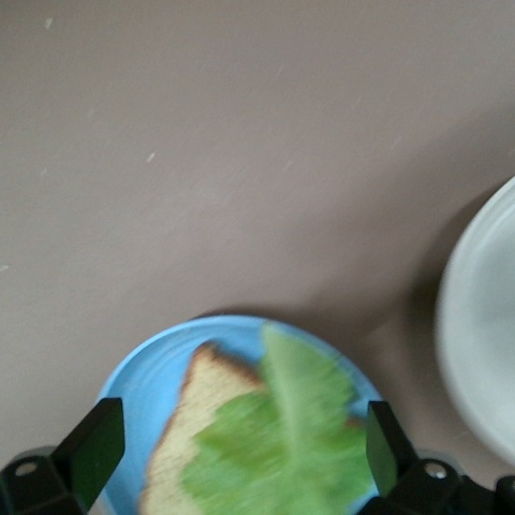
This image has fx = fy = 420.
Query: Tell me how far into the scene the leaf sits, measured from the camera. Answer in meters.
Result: 0.232 meters
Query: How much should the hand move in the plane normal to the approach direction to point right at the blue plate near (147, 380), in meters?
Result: left by 0.074 meters, down by 0.033 meters
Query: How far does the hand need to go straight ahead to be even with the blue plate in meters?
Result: 0.108 meters
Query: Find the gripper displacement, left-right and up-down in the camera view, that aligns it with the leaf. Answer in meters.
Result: right by 0.013 meters, down by 0.055 meters
